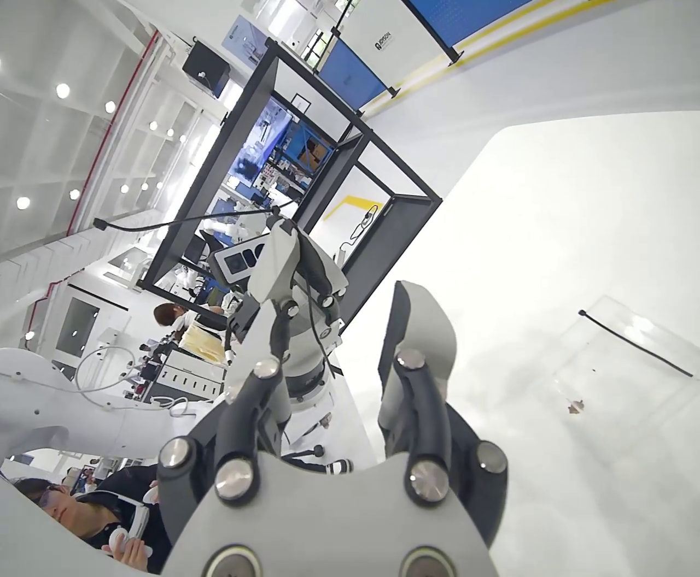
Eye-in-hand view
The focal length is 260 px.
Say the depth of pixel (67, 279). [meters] 3.827
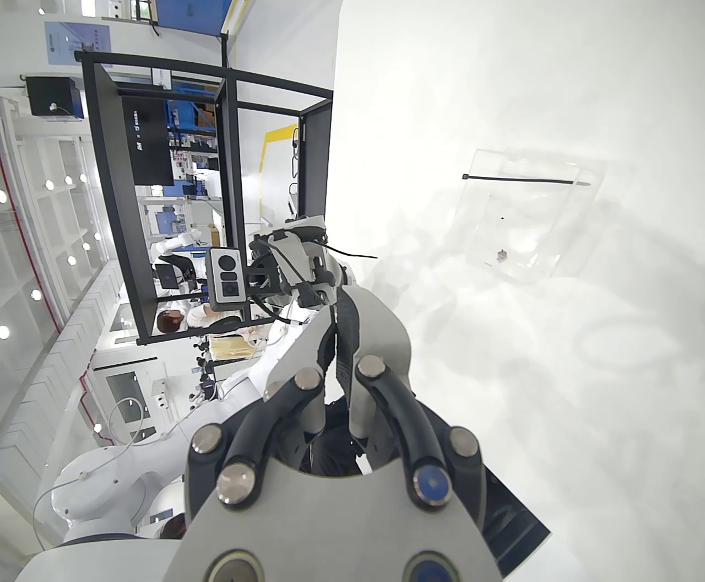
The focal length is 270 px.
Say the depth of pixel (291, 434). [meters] 0.076
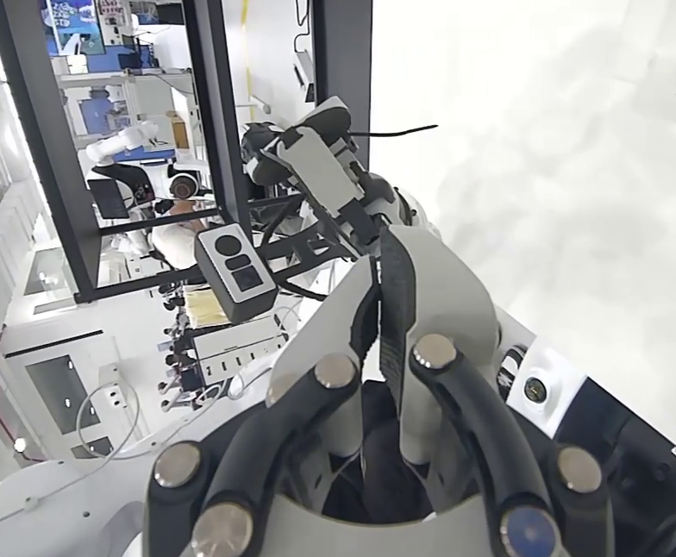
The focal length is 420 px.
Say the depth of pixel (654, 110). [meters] 0.240
